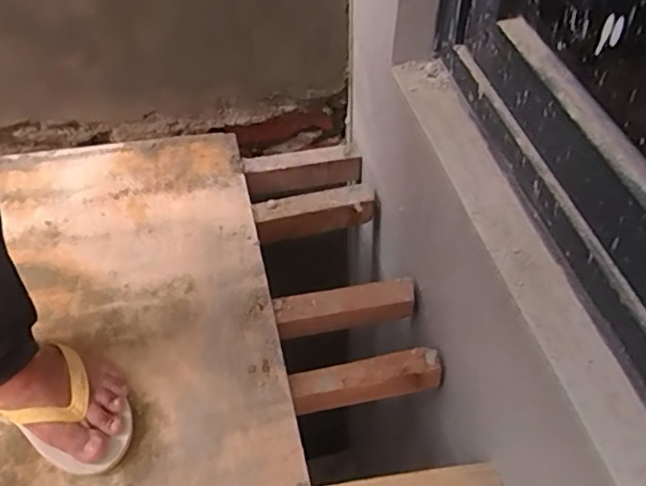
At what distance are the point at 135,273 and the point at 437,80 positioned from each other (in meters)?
0.458

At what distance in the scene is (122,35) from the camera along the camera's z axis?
0.760 m

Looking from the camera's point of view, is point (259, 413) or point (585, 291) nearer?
point (585, 291)

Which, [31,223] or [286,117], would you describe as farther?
[286,117]

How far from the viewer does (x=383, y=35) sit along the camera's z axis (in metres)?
0.675

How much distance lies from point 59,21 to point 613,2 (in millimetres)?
635

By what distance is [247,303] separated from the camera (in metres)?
0.723

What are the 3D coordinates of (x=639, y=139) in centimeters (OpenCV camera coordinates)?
(23.1, -7.5, 41.1)

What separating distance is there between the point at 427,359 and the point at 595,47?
15.66 inches

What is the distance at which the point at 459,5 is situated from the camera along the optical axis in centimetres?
59.8

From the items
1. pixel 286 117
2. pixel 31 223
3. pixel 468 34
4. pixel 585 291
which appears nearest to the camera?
pixel 585 291

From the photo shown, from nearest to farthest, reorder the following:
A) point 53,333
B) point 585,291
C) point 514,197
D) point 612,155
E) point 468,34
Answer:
point 612,155 → point 585,291 → point 514,197 → point 468,34 → point 53,333

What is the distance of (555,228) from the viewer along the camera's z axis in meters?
0.493

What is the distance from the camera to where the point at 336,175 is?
922 mm

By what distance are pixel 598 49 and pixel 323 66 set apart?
497mm

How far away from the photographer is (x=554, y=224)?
492mm

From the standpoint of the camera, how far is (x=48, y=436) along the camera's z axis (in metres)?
0.585

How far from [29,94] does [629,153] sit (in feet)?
2.496

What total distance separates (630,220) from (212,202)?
576 millimetres

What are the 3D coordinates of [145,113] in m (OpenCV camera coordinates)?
(-0.276, -0.202, 0.875)

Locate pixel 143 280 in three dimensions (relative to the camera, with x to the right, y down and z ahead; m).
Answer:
(-0.239, 0.050, 0.748)

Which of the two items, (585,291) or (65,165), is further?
(65,165)

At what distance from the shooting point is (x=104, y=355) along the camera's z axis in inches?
26.76
